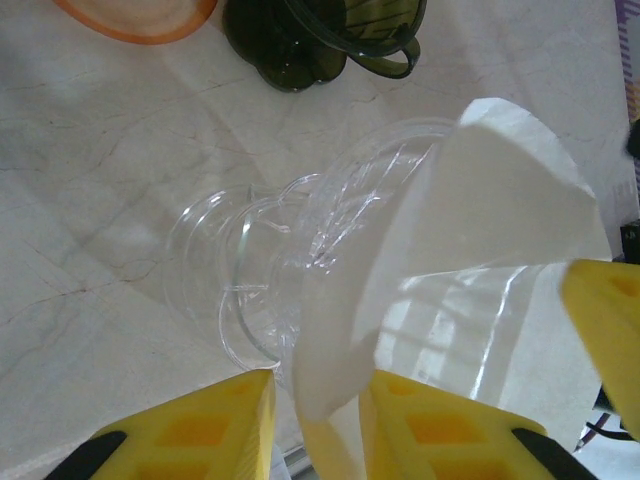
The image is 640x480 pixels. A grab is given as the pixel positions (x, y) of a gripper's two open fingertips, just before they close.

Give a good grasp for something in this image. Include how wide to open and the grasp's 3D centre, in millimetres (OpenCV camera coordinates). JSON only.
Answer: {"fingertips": [[427, 106], [431, 144]], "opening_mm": 33, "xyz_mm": [100, -101, 340]}

